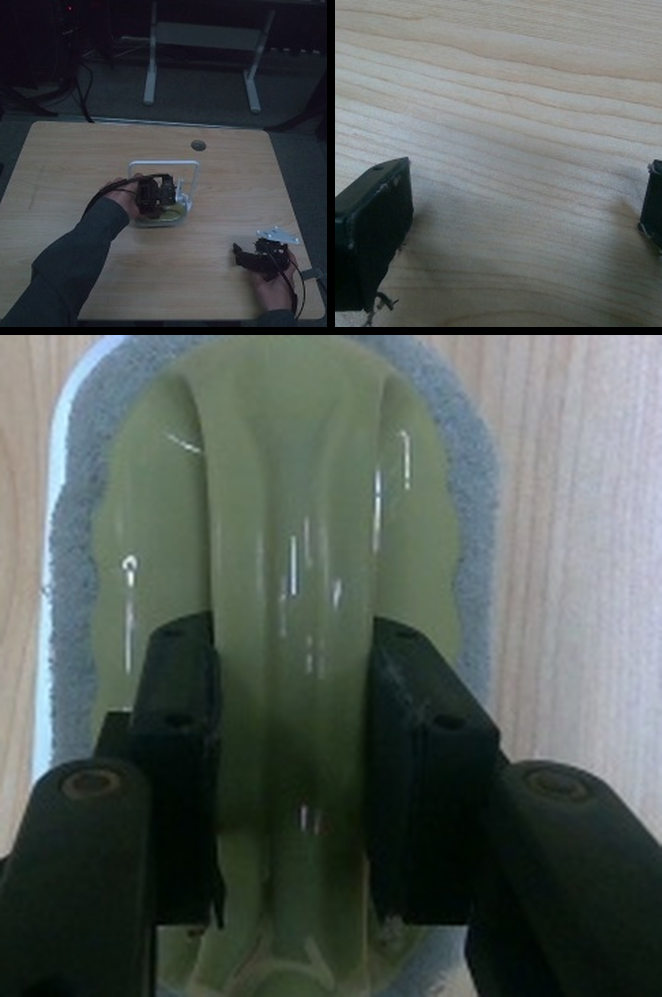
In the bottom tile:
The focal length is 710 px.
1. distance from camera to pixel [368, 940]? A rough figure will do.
10 cm
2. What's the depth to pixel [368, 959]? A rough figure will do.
10 cm
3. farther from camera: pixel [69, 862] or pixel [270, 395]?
pixel [270, 395]
